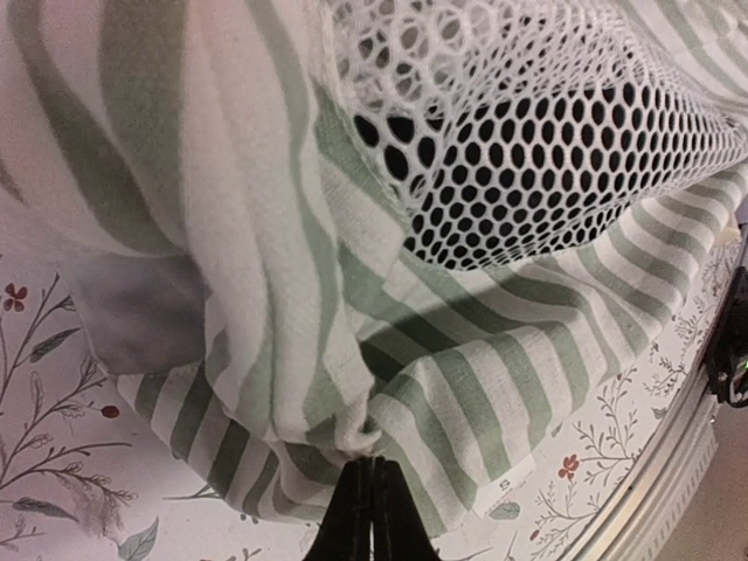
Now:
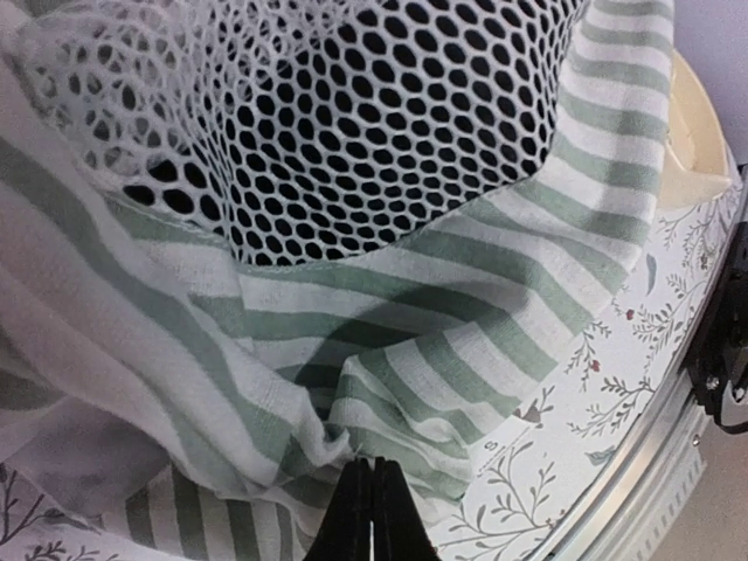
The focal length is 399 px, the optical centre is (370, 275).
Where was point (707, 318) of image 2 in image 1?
[717, 331]
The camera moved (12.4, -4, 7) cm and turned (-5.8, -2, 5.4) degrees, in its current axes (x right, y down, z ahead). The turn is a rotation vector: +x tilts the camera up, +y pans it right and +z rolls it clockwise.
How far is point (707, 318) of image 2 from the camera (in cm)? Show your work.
Match in image 1: (717, 331)
Lens distortion: too large to triangulate
Depth by eye ≈ 23.4 cm
